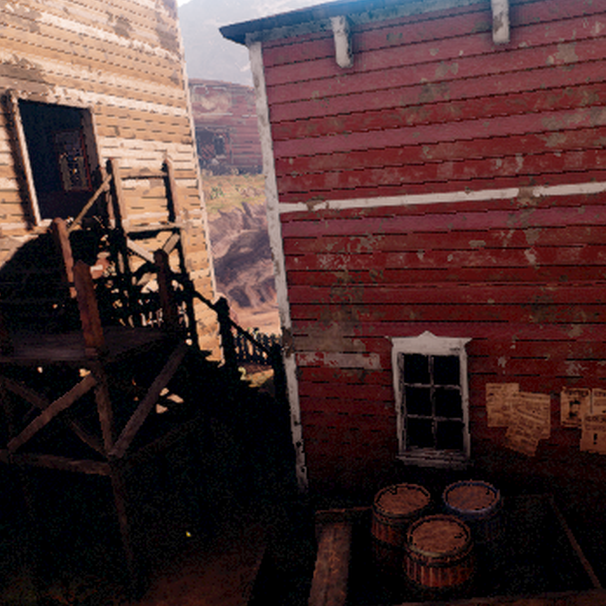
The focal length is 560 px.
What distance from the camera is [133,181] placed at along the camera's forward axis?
13.2m

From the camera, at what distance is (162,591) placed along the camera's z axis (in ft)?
26.3

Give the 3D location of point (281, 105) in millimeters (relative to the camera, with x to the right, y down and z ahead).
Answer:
(-209, -2410, 7003)

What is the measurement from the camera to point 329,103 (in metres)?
6.69

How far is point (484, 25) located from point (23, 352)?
7053 millimetres

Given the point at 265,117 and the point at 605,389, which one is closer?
the point at 605,389

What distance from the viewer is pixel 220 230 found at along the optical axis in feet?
99.6

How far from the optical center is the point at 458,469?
266 inches

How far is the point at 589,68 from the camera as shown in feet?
17.3

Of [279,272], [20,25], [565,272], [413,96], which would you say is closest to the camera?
[565,272]

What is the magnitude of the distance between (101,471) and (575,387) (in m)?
5.97

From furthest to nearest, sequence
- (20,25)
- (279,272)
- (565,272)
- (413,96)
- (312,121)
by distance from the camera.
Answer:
(20,25)
(279,272)
(312,121)
(413,96)
(565,272)

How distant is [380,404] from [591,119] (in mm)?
4181

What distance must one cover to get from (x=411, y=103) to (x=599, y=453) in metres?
4.55

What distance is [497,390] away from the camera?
20.9 ft

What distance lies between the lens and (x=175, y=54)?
14.4 meters

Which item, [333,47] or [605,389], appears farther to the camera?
[333,47]

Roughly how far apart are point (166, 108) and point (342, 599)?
480 inches

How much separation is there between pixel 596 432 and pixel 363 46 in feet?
16.9

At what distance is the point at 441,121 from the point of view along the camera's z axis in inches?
239

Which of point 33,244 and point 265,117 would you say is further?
point 33,244

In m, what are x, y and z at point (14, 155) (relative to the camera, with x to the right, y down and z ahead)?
(-4.92, -2.57, 10.86)

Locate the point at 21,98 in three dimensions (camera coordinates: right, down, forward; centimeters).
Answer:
(-479, -358, 1085)
